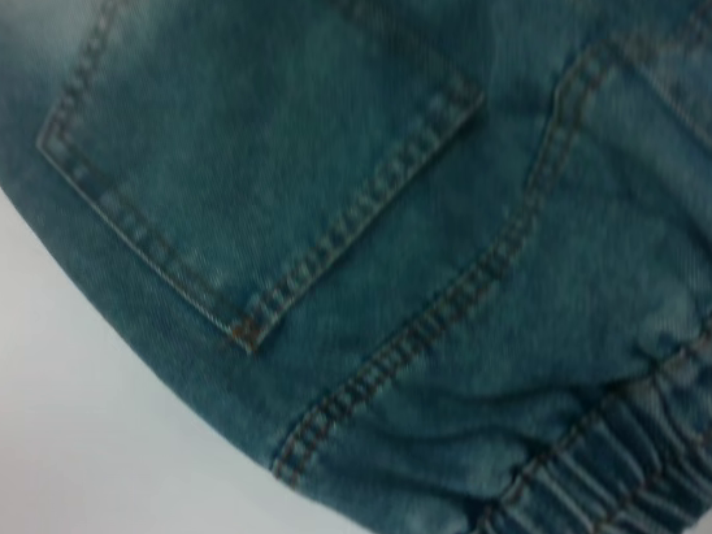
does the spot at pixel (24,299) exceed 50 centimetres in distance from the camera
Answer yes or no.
no
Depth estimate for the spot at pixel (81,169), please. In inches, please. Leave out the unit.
12.1
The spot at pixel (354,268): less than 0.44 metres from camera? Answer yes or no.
yes
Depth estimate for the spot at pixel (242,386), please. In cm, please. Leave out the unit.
27.2
